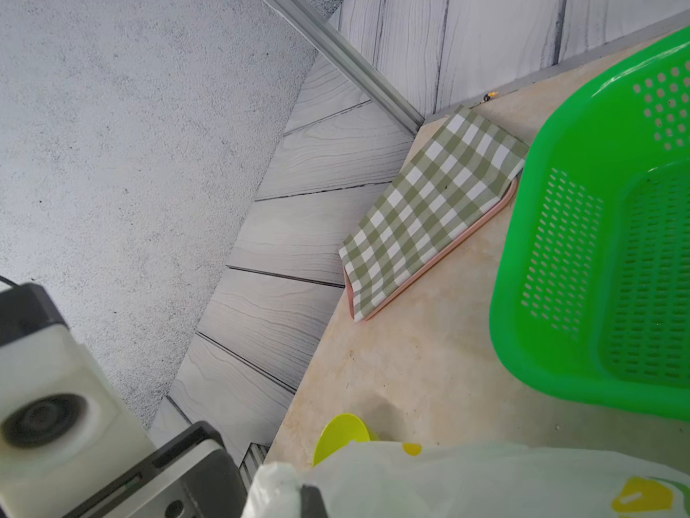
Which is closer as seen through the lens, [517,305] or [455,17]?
[517,305]

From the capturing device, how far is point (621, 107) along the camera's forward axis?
1.079 feet

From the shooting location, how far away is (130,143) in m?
0.541

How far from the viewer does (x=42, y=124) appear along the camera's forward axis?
48.0cm

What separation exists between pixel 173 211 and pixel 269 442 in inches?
18.61

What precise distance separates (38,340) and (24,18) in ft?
2.053

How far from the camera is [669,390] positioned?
7.96 inches

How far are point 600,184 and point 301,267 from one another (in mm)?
468

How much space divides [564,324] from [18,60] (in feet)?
2.409

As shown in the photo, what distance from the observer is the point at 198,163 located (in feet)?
1.956

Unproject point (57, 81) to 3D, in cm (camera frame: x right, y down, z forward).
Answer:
(-42.7, -24.4, 48.8)

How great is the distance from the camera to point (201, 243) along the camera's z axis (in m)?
0.605

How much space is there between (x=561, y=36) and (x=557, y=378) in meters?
0.448

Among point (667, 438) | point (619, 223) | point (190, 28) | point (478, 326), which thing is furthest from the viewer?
point (190, 28)

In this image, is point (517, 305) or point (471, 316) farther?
point (471, 316)

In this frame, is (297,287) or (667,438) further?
(297,287)

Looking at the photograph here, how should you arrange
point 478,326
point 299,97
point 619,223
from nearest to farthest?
point 619,223, point 478,326, point 299,97

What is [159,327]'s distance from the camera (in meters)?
0.575

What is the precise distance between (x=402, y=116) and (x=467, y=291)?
428 mm

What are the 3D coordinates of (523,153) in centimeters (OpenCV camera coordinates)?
(21.2, -11.5, 46.6)

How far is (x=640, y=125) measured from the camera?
333 millimetres

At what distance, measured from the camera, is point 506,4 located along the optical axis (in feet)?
1.673

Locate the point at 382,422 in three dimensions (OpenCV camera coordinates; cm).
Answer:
(4.8, 20.5, 45.2)
